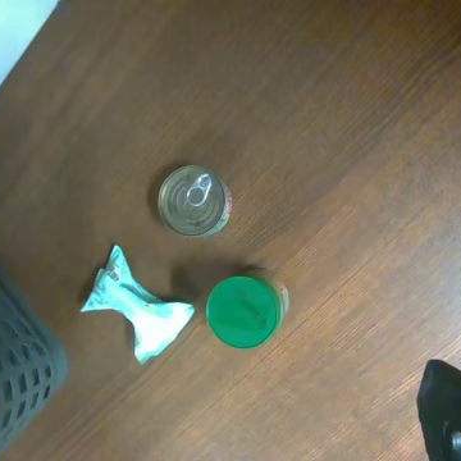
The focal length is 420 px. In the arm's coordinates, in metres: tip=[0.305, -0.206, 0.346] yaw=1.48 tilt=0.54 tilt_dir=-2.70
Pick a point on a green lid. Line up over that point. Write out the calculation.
Green lid: at (243, 300)
Going straight down, the gripper lands at: (310, 273)
Error right in the image ≈ -0.052 m
Error up in the image ≈ -0.020 m
Image right, in the arm's axes = (cos(yaw), sin(yaw)) = (cos(1.48), sin(1.48)) = (0.091, 0.996)
Image up, in the arm's axes = (-sin(yaw), cos(yaw)) = (-0.996, 0.091)
Move = error right · image right + error up · image up = -0.052 · (0.091, 0.996) + (-0.020) · (-0.996, 0.091) = (0.015, -0.054) m
Goal = tip + move = (0.305, -0.206) + (0.015, -0.054) = (0.320, -0.260) m
Distance to move = √(0.015² + (-0.054)²) = 0.056 m
Already lined up (within 0.02 m)? 0.056 ≥ 0.02, so no
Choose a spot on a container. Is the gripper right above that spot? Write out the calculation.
Container: at (195, 196)
Going straight down, the gripper lands at: (310, 273)
Error right in the image ≈ -0.117 m
Error up in the image ≈ 0.080 m
Image right, in the arm's axes = (cos(yaw), sin(yaw)) = (cos(1.48), sin(1.48)) = (0.091, 0.996)
Image up, in the arm's axes = (-sin(yaw), cos(yaw)) = (-0.996, 0.091)
Move = error right · image right + error up · image up = -0.117 · (0.091, 0.996) + 0.080 · (-0.996, 0.091) = (-0.090, -0.109) m
Goal = tip + move = (0.305, -0.206) + (-0.090, -0.109) = (0.215, -0.315) m
Distance to move = √((-0.090)² + (-0.109)²) = 0.141 m
Lined up (within 0.02 m)? 0.141 ≥ 0.02, so no
